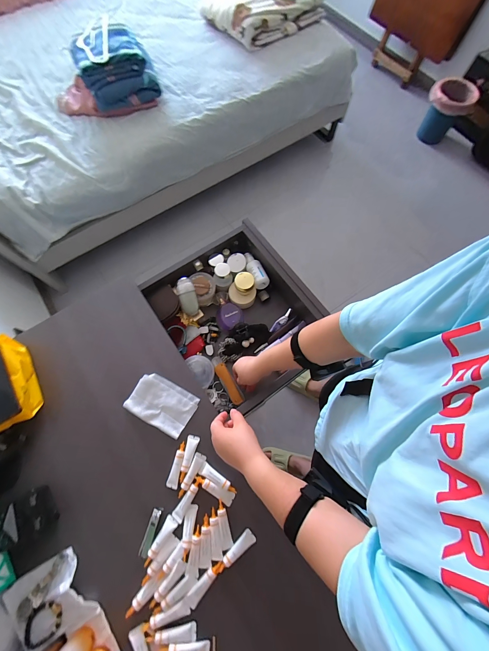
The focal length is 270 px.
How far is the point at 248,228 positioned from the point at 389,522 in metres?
0.679

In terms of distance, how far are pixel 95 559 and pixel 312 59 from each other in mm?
2148

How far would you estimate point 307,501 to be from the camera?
0.360 m

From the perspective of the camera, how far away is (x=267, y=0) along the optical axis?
1444 millimetres

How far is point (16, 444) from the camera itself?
1.775 feet

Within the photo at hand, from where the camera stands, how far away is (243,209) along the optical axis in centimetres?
190.2

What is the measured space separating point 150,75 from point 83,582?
5.509 ft

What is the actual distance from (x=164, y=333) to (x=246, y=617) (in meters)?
0.565

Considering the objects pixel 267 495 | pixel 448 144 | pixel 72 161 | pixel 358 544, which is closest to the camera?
pixel 358 544

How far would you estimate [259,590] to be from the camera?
0.487m

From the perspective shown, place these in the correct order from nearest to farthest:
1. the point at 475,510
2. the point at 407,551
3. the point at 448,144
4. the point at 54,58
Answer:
the point at 475,510 → the point at 407,551 → the point at 54,58 → the point at 448,144

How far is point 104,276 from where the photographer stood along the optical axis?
1.611m

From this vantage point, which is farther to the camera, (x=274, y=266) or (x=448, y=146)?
(x=448, y=146)

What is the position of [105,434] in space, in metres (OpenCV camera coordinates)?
(-0.292, 0.228, 0.561)

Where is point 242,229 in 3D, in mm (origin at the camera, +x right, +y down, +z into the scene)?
(-7, -270, 753)

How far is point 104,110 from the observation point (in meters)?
1.225

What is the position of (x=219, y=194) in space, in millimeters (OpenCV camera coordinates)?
(-155, -815, 1656)

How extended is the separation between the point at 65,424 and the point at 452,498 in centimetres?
65.7

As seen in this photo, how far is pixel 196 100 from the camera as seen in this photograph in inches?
51.76

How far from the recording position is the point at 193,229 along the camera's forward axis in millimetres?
1738

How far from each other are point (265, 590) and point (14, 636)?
42.1 cm

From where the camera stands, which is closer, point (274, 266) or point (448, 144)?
point (274, 266)
